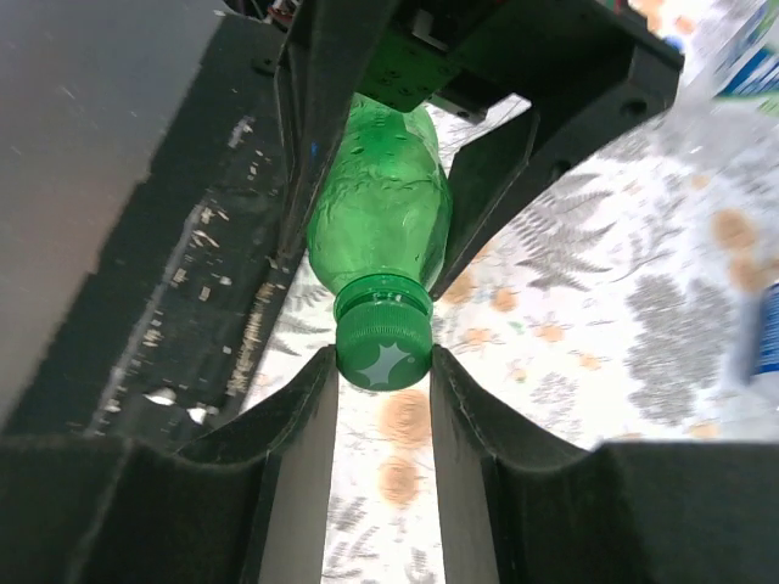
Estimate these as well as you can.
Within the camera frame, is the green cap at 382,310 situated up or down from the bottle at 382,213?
down

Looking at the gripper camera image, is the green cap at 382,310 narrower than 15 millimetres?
no

